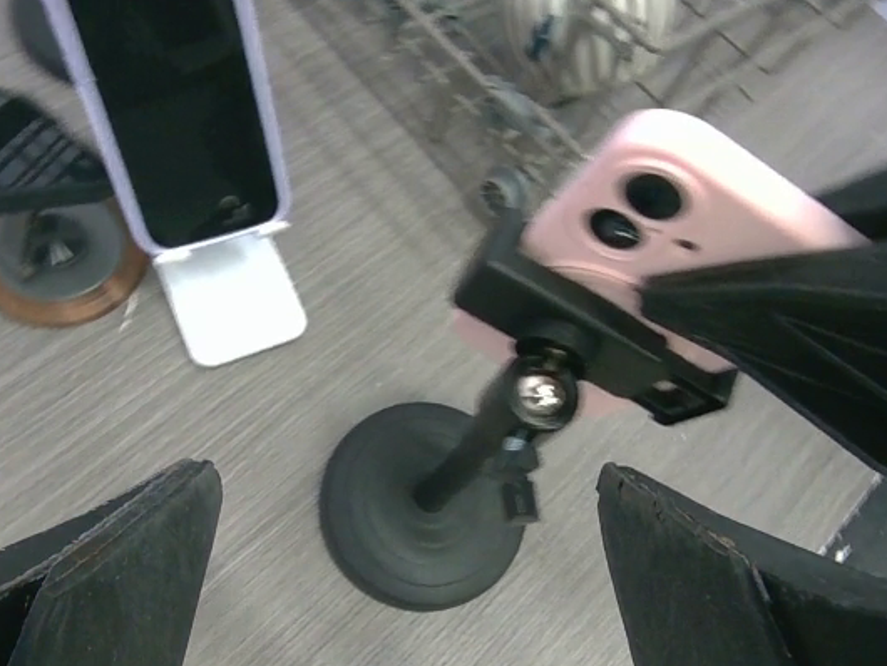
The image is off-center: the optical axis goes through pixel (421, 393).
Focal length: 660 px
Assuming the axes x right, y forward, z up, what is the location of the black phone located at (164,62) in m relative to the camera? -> (-0.108, 0.275, 0.140)
